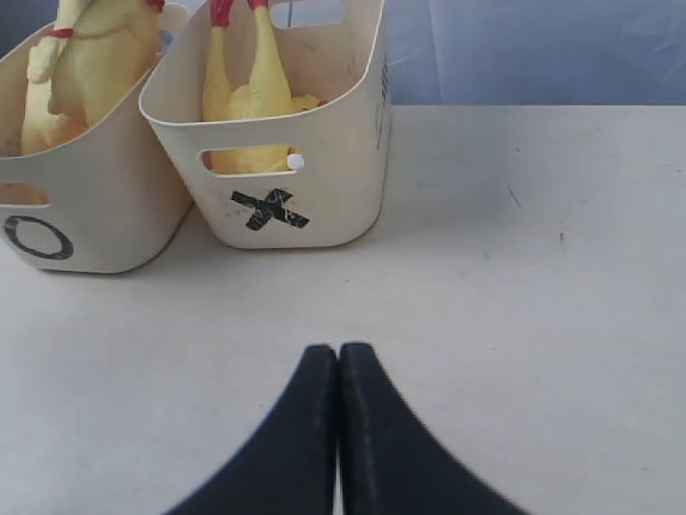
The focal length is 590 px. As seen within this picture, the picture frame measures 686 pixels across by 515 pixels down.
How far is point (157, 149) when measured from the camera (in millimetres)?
479

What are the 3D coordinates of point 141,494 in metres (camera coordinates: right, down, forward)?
(-0.128, 0.150, 0.385)

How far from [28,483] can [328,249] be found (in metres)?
0.27

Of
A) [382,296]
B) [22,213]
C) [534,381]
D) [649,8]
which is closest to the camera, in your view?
[534,381]

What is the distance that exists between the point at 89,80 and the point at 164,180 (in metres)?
0.11

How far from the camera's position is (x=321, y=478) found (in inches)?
2.92

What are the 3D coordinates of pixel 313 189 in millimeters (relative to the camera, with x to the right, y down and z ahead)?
(-22, -51, 440)

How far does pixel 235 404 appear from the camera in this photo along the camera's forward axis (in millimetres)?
415

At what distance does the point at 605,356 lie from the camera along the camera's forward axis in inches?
15.13

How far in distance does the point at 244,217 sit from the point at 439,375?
7.73 inches

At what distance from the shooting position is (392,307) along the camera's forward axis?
444mm

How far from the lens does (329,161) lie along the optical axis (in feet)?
1.38

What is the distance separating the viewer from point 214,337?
1.505ft

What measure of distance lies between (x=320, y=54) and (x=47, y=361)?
15.09 inches

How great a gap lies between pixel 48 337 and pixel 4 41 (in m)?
0.79

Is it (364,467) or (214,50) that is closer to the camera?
(364,467)

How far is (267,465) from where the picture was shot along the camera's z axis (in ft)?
0.25

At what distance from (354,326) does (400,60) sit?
0.42m

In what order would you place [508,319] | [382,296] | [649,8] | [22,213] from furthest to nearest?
1. [649,8]
2. [22,213]
3. [382,296]
4. [508,319]

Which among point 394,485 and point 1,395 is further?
point 1,395

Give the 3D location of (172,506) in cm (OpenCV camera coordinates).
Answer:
(-10.5, 15.4, 37.6)

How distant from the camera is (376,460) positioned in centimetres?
7.7
